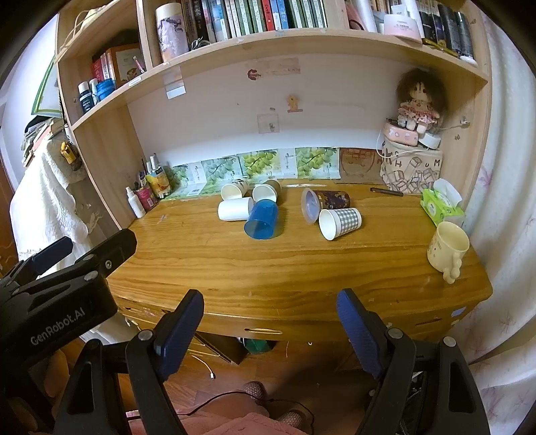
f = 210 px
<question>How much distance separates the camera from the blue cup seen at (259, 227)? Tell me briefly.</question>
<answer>Roughly 502 millimeters.</answer>
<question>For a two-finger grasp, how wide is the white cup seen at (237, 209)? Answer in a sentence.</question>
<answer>My estimate is 61 millimeters.</answer>
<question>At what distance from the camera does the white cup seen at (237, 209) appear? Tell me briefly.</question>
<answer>553 millimeters, roughly.</answer>
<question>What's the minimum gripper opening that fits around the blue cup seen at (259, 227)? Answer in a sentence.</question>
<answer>I'd estimate 65 millimeters.</answer>
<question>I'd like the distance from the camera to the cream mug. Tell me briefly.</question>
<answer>Approximately 322 millimeters.</answer>
